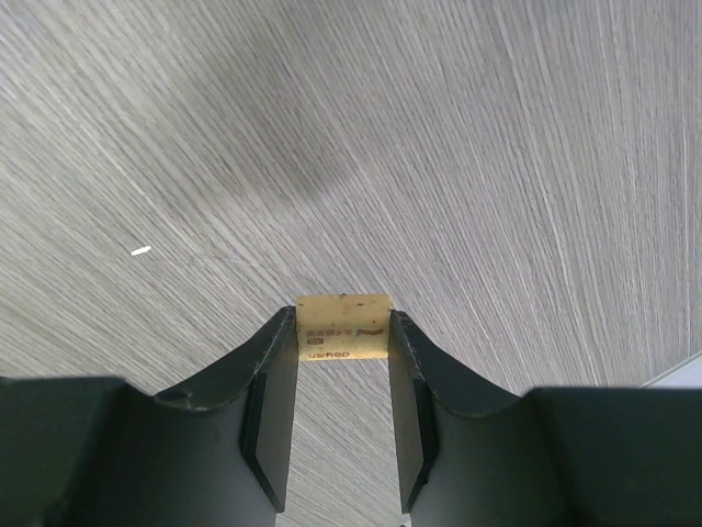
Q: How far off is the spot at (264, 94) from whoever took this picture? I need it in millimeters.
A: Seen from the camera, the spot at (264, 94) lies at a depth of 175 mm.
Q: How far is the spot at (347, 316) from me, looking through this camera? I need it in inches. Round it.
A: The distance between the lens and the spot at (347, 316) is 6 in.
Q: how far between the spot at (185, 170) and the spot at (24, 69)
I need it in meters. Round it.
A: The Euclidean distance from the spot at (185, 170) to the spot at (24, 69) measures 0.06 m.
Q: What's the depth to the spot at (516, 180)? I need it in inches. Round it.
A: From where the picture was taken, the spot at (516, 180) is about 9 in away.
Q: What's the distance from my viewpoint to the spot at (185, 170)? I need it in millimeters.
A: The depth of the spot at (185, 170) is 182 mm.
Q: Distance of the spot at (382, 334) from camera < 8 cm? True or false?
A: False.
